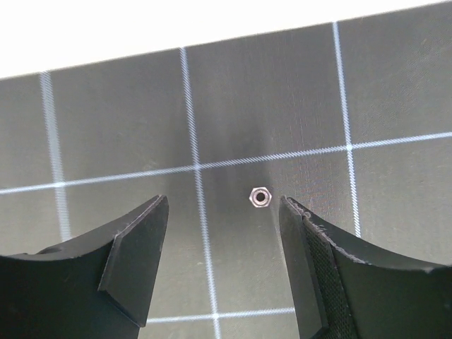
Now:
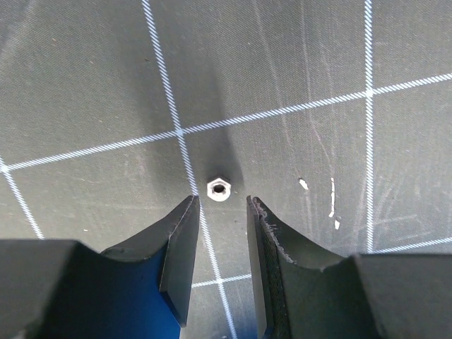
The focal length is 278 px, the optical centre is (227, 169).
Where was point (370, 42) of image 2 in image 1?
hidden
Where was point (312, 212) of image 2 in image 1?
out of view
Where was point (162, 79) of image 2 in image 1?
[207, 278]
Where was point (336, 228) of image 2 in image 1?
out of view
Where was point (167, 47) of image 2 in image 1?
[214, 257]
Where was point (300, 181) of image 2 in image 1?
out of view
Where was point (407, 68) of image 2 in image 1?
hidden
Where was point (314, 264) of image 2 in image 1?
on the gripper
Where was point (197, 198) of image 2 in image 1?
on the gripper
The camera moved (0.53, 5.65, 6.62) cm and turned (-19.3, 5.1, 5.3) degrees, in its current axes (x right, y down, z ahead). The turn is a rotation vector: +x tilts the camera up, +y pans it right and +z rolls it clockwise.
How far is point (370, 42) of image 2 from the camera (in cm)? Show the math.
In image 1: hidden, so can't triangulate
Depth by eye: about 13.8 cm
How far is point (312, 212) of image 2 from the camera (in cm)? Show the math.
In image 1: out of view, so can't triangulate
Depth by eye: about 17.4 cm
